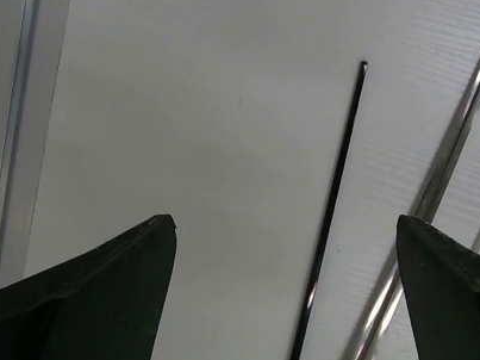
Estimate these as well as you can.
Which direction and how far sideways to align the fingertips with the dark chopstick at (x=323, y=241) (cm)?
Answer:
right 1.9
Advance the TCP 10 cm along its approach direction: would it remain short of the dark chopstick at (x=323, y=241)? True or false?
Answer:
false
